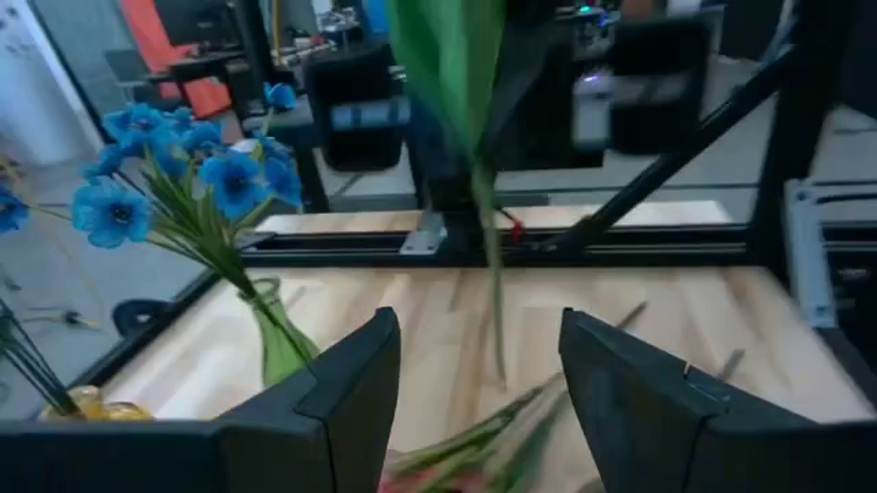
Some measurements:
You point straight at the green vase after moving 5.9 inches left and 6.6 inches down.
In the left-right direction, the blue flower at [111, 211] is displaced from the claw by 7.0 inches left.
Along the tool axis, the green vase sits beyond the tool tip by 9.9 inches.
